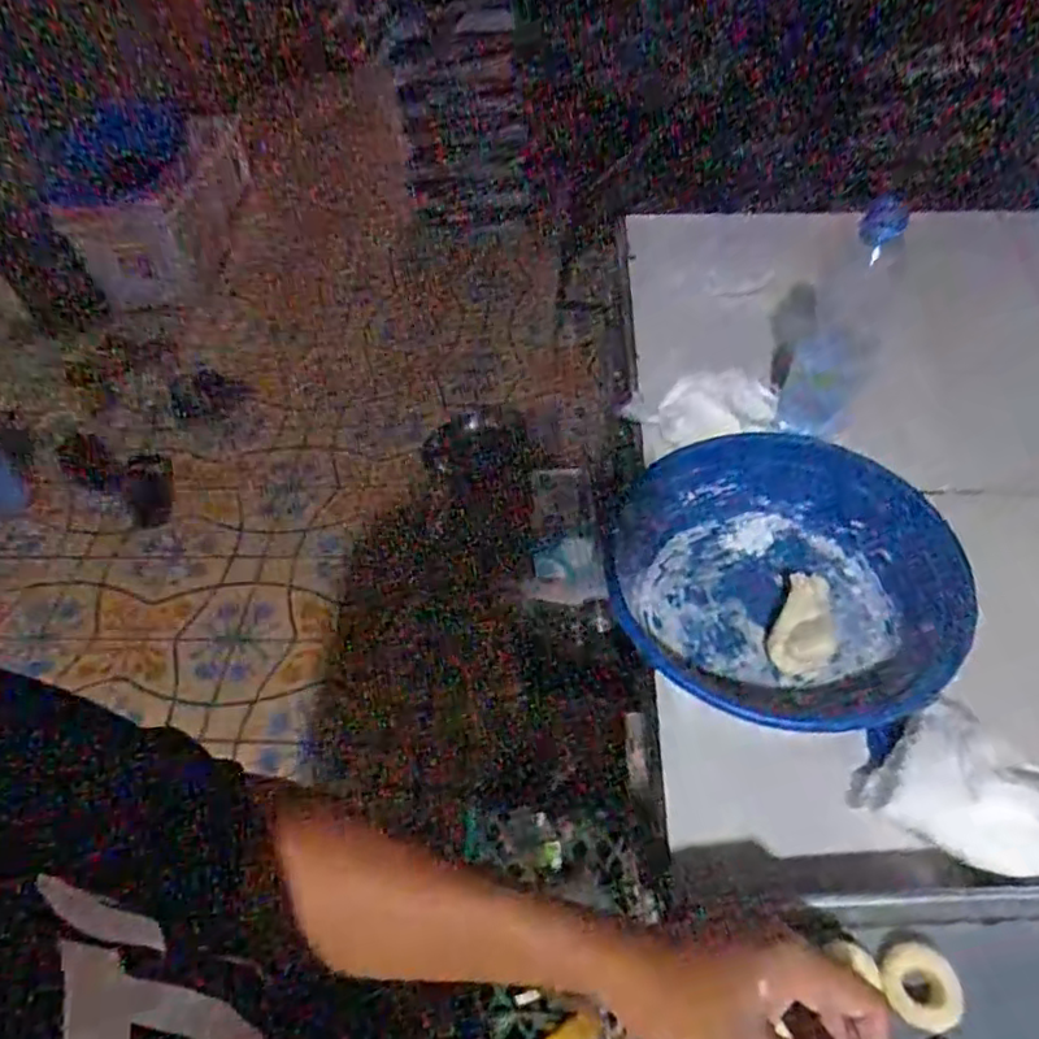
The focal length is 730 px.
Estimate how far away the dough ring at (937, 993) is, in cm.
42.9
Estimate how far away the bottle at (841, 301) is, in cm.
67.4
